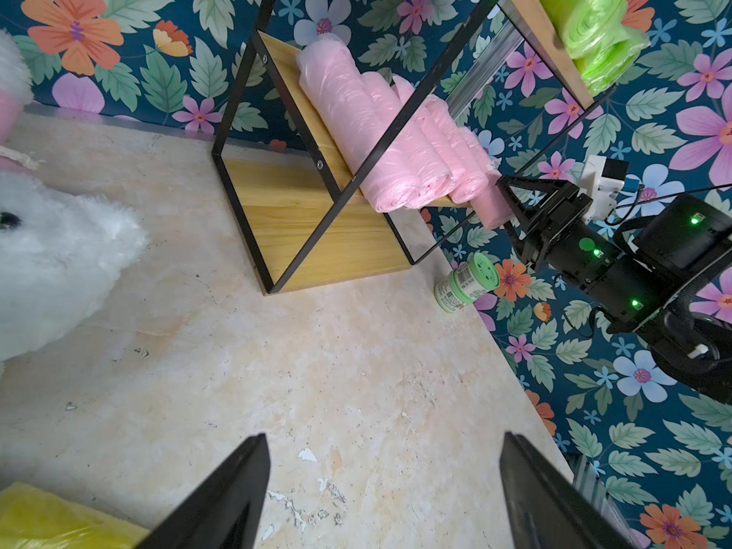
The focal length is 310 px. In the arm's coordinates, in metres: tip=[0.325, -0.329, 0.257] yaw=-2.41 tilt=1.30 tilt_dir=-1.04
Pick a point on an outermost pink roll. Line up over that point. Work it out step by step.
Outermost pink roll: at (474, 181)
Going straight down, the gripper lands at: (202, 534)
Offset right in the picture ≈ 0.142 m
Offset up in the picture ≈ 0.319 m
Picture right, in the arm's axes = (cos(yaw), sin(yaw)) = (cos(-2.41), sin(-2.41)) = (-0.744, -0.668)
Picture up, in the arm's axes = (-sin(yaw), cos(yaw)) = (0.668, -0.744)
Move = offset right * picture right + offset up * picture up = 0.142 * (-0.744, -0.668) + 0.319 * (0.668, -0.744) = (0.107, -0.332) m
Target = tip + move = (0.325, -0.329) + (0.107, -0.332) = (0.432, -0.661) m
Distance to move = sqrt(0.107^2 + (-0.332)^2) = 0.349 m
Lined up before the move (within 0.02 m)? 0.349 >= 0.02, so no
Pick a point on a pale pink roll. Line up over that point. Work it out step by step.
Pale pink roll: at (331, 83)
Going straight down, the gripper lands at: (202, 534)
Offset right in the picture ≈ -0.055 m (measured in the arm's xy plane; from this camera angle, the point appears right of the landing spot)
Offset up in the picture ≈ 0.276 m
Picture right, in the arm's axes = (cos(yaw), sin(yaw)) = (cos(-2.41), sin(-2.41)) = (-0.744, -0.668)
Picture up, in the arm's axes = (-sin(yaw), cos(yaw)) = (0.668, -0.744)
Move = offset right * picture right + offset up * picture up = -0.055 * (-0.744, -0.668) + 0.276 * (0.668, -0.744) = (0.225, -0.169) m
Target = tip + move = (0.325, -0.329) + (0.225, -0.169) = (0.550, -0.498) m
Distance to move = sqrt(0.225^2 + (-0.169)^2) = 0.281 m
Lined up before the move (within 0.02 m)? 0.281 >= 0.02, so no
